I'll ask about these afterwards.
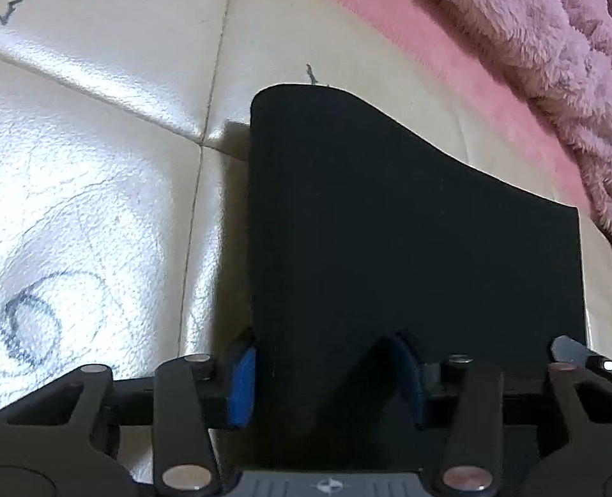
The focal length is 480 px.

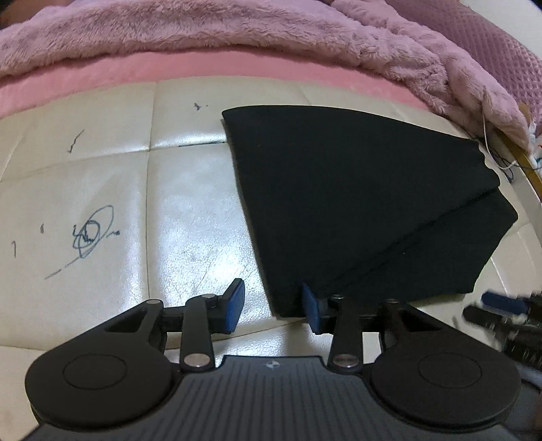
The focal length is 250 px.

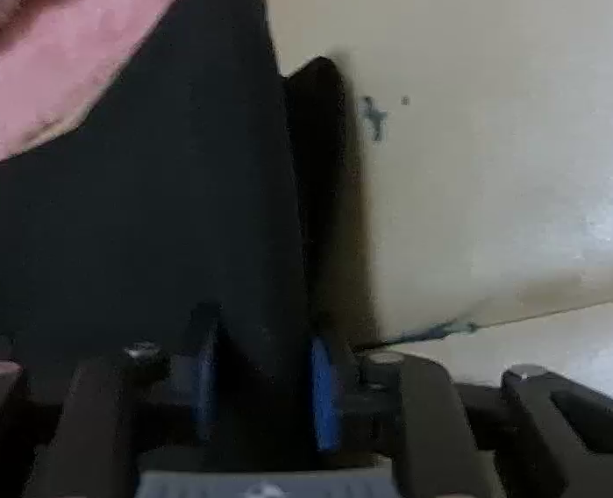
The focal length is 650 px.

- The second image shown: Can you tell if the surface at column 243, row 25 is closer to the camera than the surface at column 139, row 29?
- No.
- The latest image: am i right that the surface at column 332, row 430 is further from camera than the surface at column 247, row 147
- No.
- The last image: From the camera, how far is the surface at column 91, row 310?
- 216 millimetres.
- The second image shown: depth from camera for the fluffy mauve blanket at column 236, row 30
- 334 millimetres.
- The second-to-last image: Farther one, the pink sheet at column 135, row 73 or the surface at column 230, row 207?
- The pink sheet at column 135, row 73.
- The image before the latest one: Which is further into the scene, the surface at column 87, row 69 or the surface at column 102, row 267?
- The surface at column 87, row 69.
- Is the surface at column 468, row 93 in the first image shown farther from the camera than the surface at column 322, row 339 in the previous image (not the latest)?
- Yes.
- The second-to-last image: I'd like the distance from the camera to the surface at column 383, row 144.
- 275 millimetres.
